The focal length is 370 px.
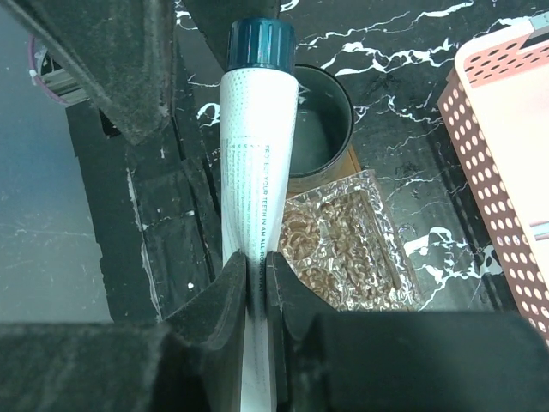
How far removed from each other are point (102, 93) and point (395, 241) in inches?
8.86

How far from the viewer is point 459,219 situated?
0.366 m

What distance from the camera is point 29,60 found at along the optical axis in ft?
1.488

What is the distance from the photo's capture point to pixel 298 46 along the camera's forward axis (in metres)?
0.411

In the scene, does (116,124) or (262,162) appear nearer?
(116,124)

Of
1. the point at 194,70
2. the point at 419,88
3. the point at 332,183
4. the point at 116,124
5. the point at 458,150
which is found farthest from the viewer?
the point at 194,70

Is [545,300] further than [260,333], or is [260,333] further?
[545,300]

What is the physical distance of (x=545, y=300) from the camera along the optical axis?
28.9 centimetres

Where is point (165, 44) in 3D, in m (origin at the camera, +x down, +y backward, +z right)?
(-0.038, -0.085, -0.025)

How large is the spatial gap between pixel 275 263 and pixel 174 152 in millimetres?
324

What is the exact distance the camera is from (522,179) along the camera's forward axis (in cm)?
36.0

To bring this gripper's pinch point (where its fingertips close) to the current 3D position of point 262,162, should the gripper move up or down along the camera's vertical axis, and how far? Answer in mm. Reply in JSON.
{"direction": "up", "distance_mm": 35}

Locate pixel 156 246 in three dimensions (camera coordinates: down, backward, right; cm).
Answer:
(4.4, -40.1, -12.9)

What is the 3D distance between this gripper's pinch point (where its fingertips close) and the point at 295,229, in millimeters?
133

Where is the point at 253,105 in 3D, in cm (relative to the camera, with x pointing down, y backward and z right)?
(-3.6, -13.2, -0.8)

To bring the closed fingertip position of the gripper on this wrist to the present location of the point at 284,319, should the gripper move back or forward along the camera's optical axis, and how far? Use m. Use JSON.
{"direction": "back", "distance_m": 0.072}

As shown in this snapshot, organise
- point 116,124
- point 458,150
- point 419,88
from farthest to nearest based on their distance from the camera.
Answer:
point 419,88 > point 458,150 > point 116,124

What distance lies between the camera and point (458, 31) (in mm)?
391

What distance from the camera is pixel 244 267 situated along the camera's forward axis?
12.1 centimetres

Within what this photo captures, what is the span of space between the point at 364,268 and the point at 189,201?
0.707 ft

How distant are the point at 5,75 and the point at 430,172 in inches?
20.44

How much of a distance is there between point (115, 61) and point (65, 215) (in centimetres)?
39.1

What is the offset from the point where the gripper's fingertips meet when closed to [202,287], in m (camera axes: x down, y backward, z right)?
(0.067, -0.243, -0.064)

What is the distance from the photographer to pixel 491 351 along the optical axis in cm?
3.2

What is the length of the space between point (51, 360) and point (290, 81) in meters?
0.122

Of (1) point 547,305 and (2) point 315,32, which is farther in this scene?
(2) point 315,32

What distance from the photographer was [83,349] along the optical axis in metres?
0.031
